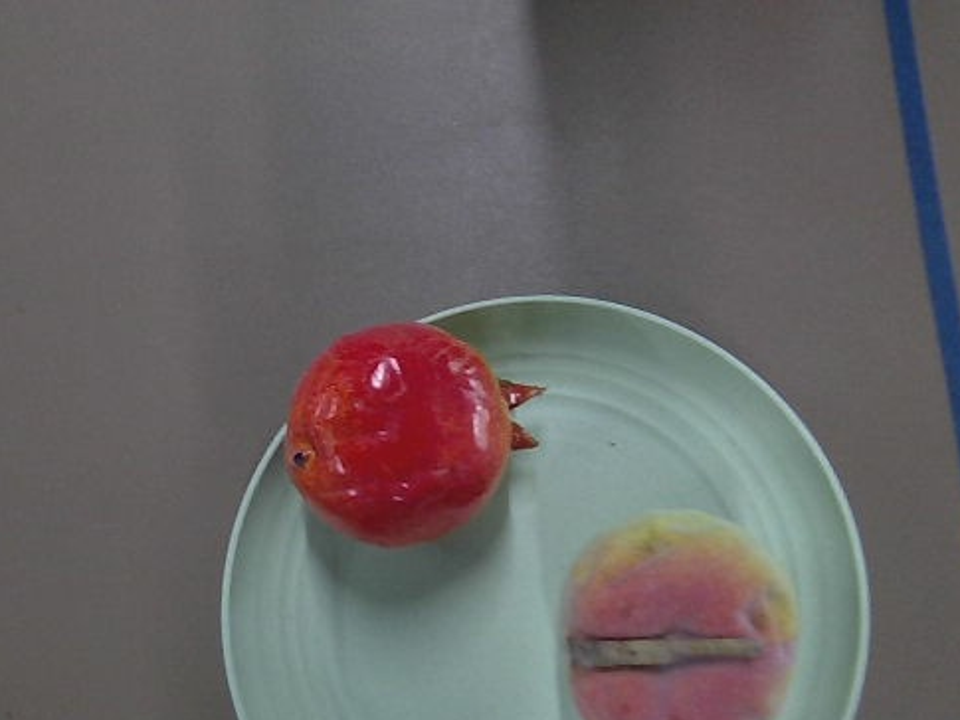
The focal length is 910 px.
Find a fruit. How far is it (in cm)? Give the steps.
Pixel: (402, 434)
Edge pixels: (344, 531), (462, 341)
Apparent span = sqrt((462 - 344)**2 + (531 - 341)**2) = 224 px
True span ~ 7.5 cm
Depth = focal length * true span / apparent span = 910 * 7.5 / 224 = 30.5 cm
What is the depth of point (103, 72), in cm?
41.3
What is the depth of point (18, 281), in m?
0.401
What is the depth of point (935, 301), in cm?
35.4
